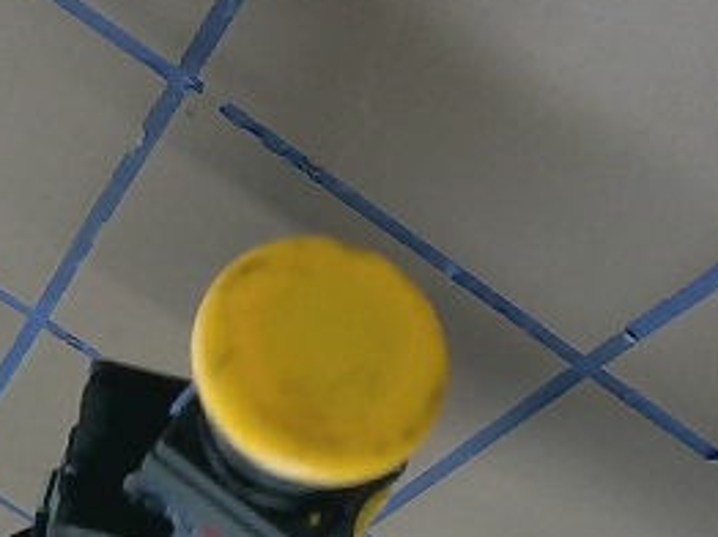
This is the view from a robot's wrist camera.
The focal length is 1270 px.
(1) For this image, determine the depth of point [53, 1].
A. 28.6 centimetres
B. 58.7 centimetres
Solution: B
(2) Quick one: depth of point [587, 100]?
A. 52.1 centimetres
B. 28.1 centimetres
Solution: A
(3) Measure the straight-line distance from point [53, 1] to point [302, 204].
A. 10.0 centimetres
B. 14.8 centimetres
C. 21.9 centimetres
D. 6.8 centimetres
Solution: B
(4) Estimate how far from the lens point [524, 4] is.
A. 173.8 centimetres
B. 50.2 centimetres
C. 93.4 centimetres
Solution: B
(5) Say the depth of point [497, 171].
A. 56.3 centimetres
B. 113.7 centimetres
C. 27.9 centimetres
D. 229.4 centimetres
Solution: A
